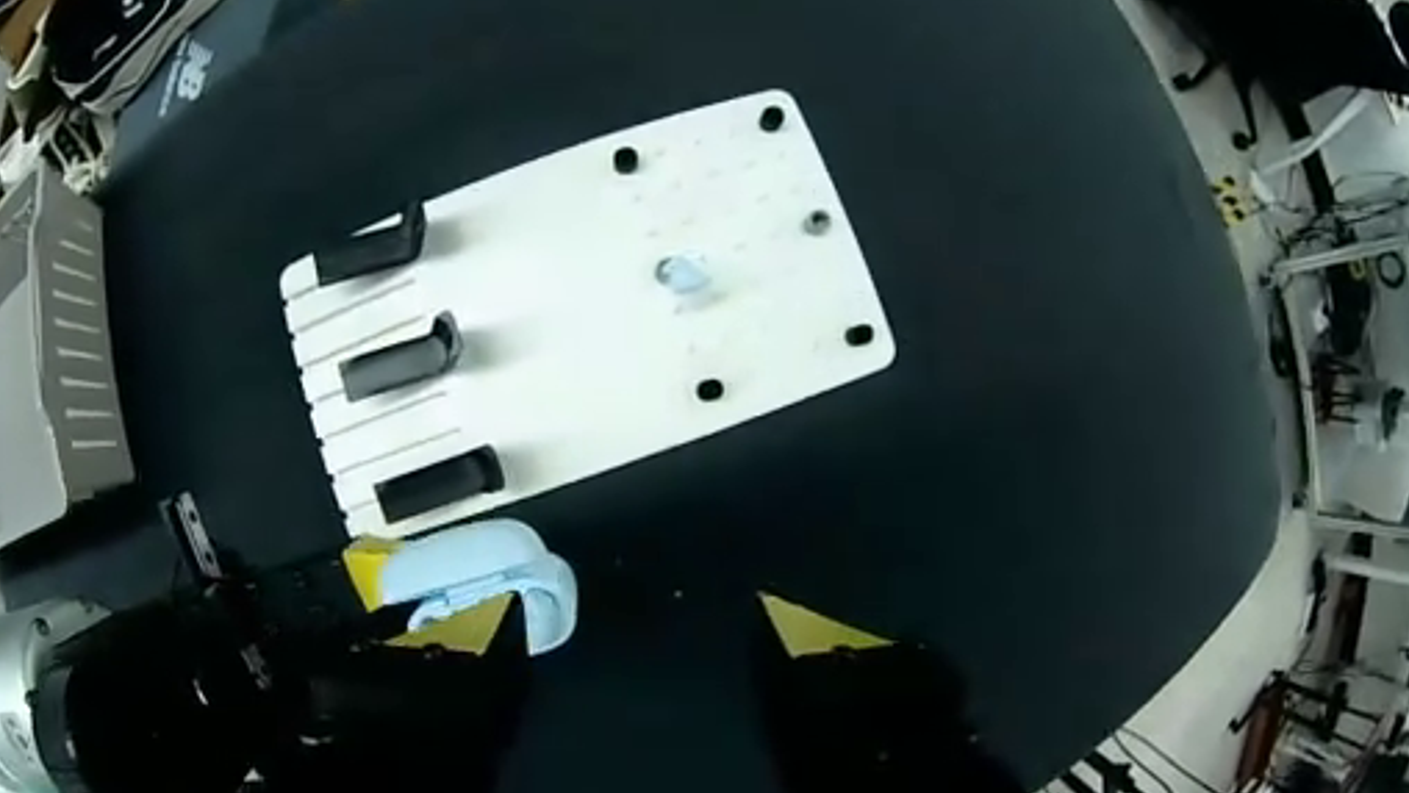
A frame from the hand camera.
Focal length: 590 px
| width across the whole white board near [603, 323] | 6.3 inches. |
| the whole white board near [603, 323] depth value | 11.0 inches. |
